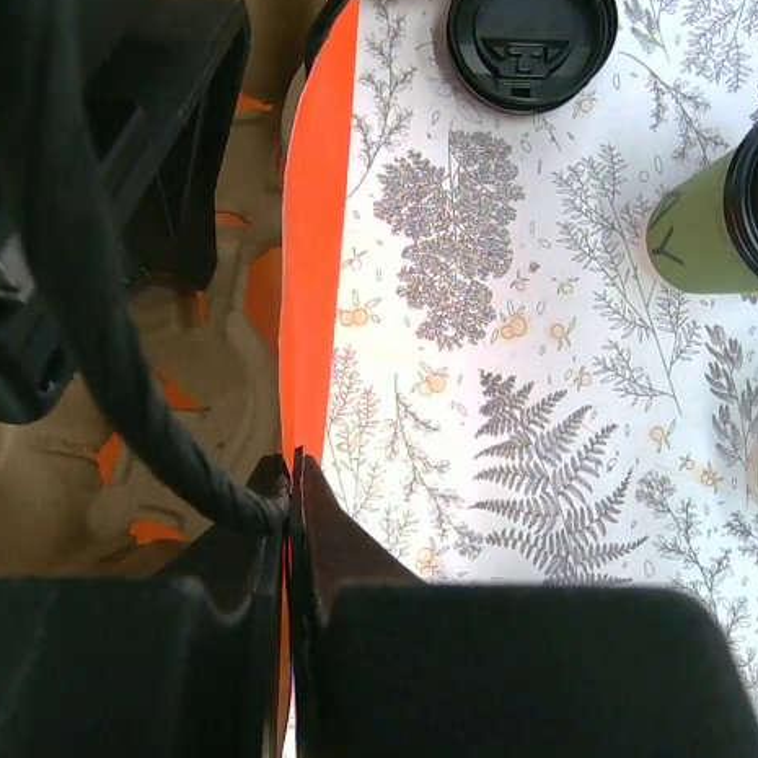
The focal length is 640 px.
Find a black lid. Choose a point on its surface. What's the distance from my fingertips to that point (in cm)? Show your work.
Where the fingertips would meet: at (289, 469), depth ≈ 14.9 cm
Black lid: at (528, 46), depth ≈ 36.5 cm
Ahead = object depth − fingertip depth = 36.5 − 14.9 = 21.6 cm
Right of the fingertips ≈ 13.6 cm
Down from the fingertips ≈ -21.5 cm
Straight-line distance = √(ahead² + right² + down²) = √(21.6² + 13.6² + (-21.5)²) = 33.4 cm
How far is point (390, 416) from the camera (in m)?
0.388
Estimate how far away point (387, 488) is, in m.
0.389
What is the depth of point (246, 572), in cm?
8.1
